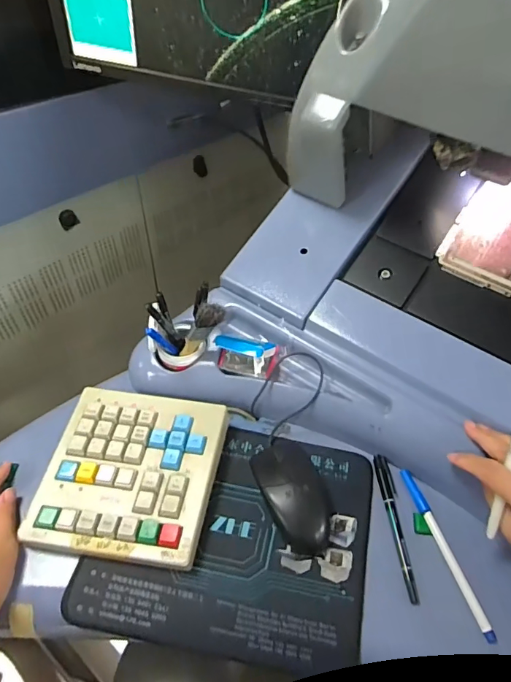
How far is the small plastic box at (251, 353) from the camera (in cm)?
50.8
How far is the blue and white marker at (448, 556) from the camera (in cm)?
43.7
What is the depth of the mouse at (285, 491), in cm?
44.8
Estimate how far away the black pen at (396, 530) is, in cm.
45.1
